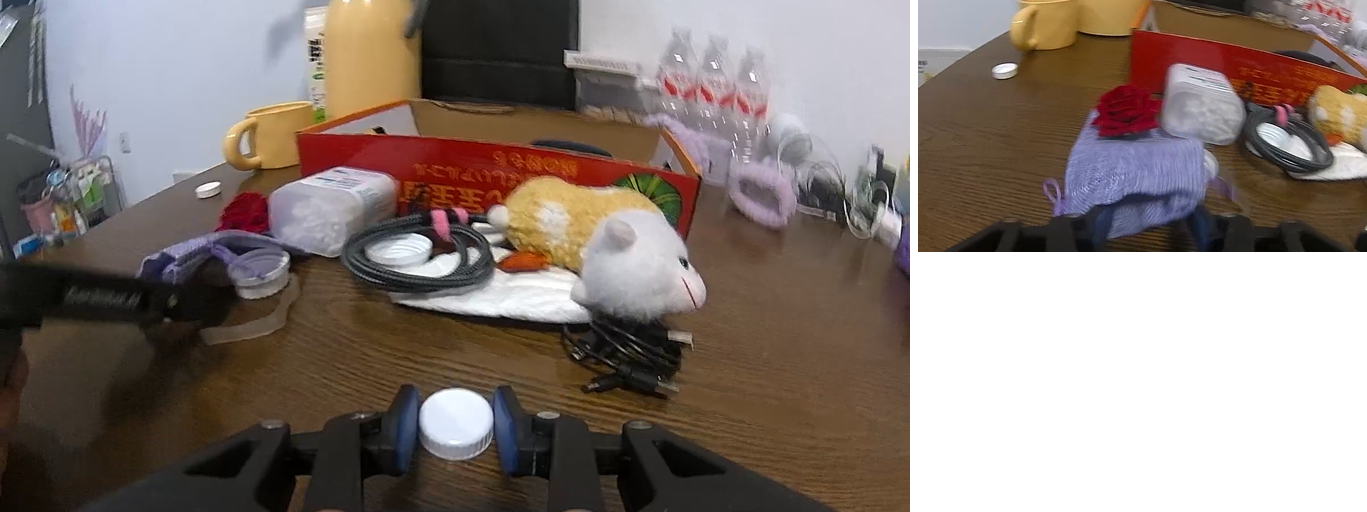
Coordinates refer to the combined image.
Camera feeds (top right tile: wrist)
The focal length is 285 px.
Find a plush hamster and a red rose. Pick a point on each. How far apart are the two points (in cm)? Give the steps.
Plush hamster: pixel (1362, 123), depth ≈ 23.7 cm
Red rose: pixel (1126, 111), depth ≈ 22.5 cm
Difference across the image ≈ 24.1 cm
Depth difference = 23.7 - 22.5 = 1.2 cm
Total distance = √(difference across the image² + depth difference²) = √(24.1² + 1.2²) = 24.1 cm
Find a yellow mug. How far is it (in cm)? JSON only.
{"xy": [1046, 25], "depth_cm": 38.2}
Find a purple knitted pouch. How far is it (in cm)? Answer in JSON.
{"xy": [1137, 168], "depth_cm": 15.0}
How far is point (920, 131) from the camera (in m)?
0.217
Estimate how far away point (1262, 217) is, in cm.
18.4
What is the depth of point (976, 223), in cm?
15.2
